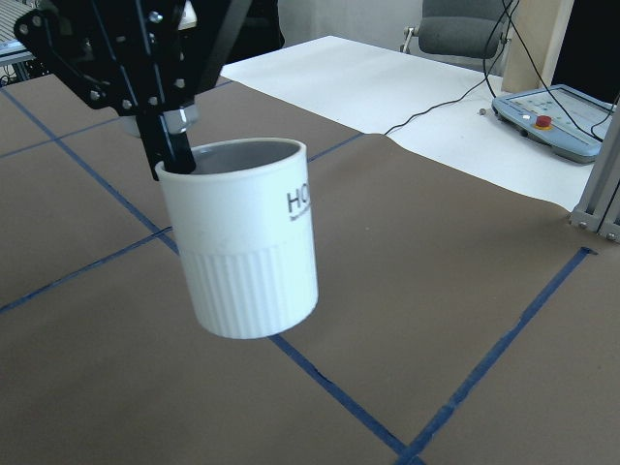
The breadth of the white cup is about 7.5 cm.
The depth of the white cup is 22.7 cm.
